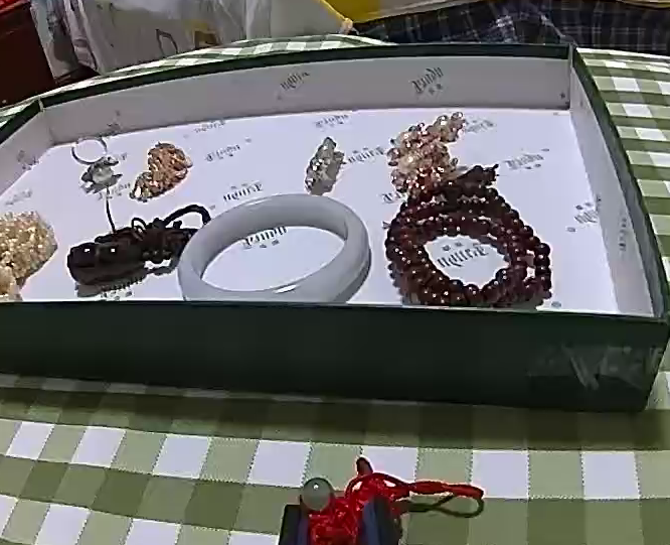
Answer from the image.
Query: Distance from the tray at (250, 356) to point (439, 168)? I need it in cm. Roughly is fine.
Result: Around 13 centimetres, point to point.
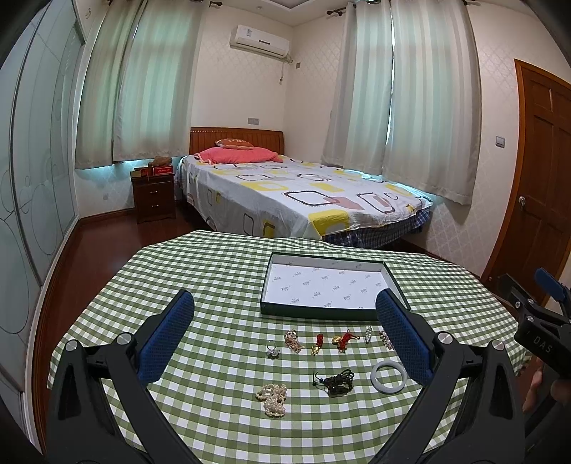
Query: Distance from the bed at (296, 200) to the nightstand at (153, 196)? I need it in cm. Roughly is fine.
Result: Around 169 centimetres, point to point.
